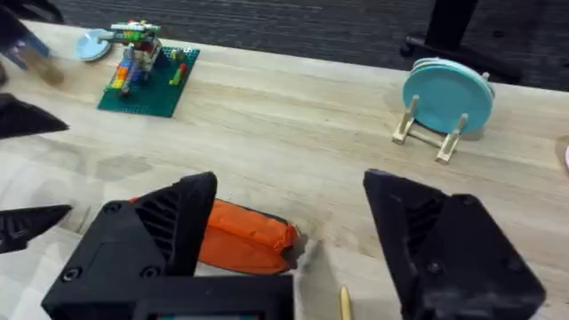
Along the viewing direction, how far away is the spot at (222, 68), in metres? 0.620
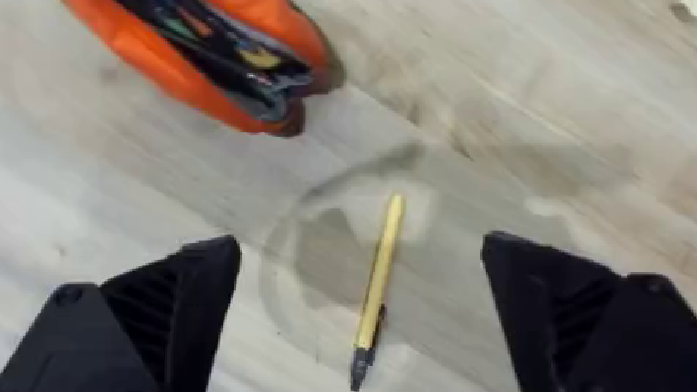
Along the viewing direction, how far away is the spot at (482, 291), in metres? 0.382
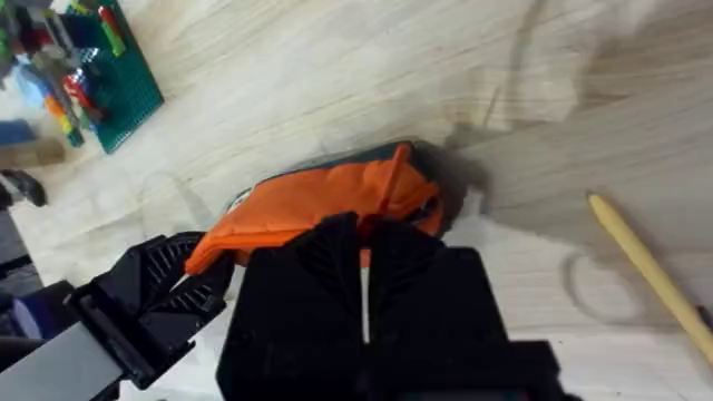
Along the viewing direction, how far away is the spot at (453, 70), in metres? 0.258
